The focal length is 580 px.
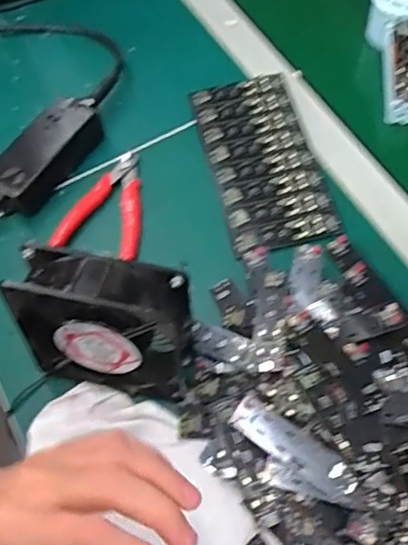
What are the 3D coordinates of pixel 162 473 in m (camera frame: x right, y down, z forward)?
(-0.020, 0.104, 0.301)

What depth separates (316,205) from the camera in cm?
53.1

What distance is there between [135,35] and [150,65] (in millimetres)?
53

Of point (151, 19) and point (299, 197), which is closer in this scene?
point (299, 197)

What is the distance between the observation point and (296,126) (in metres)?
0.579

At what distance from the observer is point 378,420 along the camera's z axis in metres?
0.391

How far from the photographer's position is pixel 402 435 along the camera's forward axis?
394 millimetres

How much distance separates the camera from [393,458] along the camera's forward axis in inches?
14.80

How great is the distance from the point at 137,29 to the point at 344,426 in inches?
19.67

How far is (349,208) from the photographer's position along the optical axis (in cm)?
52.9

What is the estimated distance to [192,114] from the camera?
0.599m

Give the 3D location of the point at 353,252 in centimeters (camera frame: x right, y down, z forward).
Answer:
(13.2, -1.7, 50.5)

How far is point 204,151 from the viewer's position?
57.7 centimetres

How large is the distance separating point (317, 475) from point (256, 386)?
80 millimetres

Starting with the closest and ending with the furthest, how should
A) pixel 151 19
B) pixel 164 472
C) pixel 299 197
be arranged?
pixel 164 472 → pixel 299 197 → pixel 151 19

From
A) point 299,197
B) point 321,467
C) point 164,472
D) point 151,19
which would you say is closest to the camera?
point 164,472

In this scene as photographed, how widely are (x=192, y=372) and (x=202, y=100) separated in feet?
0.950

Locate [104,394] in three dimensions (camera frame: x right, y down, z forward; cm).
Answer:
(-7.7, 9.7, 46.5)

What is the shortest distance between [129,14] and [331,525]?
575mm

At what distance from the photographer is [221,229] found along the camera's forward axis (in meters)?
0.526

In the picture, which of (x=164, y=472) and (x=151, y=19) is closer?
(x=164, y=472)

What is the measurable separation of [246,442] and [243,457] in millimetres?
11
